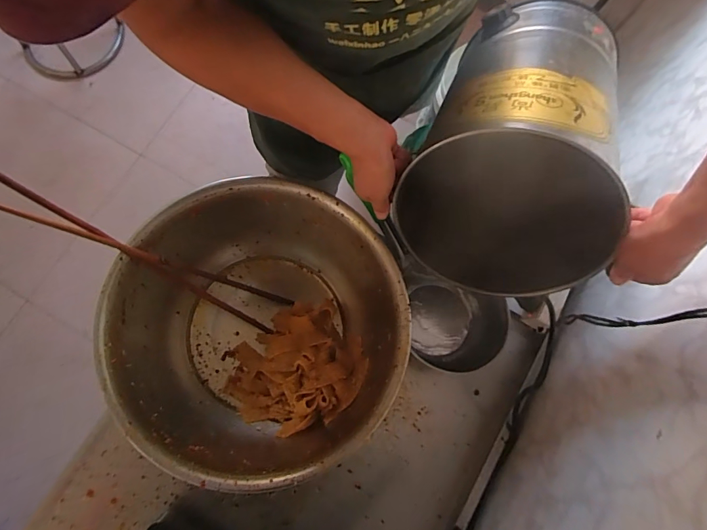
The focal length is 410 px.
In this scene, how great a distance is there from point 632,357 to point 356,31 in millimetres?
487

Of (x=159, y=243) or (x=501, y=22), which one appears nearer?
(x=159, y=243)

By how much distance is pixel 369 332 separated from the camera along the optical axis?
0.62 metres

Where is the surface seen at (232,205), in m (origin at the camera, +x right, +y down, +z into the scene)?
(-0.181, -0.088, 0.591)

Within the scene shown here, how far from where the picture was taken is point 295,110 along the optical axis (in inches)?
16.58

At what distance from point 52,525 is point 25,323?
33.96 inches

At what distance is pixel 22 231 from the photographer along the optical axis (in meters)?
1.30

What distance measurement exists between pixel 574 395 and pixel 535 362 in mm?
90

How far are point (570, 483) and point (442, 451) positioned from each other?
207 millimetres

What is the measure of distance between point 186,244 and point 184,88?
1.05m

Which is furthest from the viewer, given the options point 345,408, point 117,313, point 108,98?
point 108,98

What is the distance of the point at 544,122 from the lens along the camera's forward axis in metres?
0.44

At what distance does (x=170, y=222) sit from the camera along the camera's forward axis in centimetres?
55.3

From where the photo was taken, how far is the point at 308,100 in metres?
0.42

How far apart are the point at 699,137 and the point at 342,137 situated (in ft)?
1.82

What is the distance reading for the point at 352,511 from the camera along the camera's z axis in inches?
24.93

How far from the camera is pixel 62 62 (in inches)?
51.25

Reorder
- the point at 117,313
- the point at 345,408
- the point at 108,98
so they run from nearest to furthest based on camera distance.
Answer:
the point at 117,313 < the point at 345,408 < the point at 108,98

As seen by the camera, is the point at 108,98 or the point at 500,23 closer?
the point at 500,23

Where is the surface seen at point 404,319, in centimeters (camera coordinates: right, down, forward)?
(6.4, 7.2, 54.3)

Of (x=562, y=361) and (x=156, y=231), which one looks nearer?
(x=156, y=231)

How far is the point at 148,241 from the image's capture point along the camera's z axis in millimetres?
538

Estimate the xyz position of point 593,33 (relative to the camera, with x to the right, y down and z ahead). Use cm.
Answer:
(33.1, -32.4, 60.2)
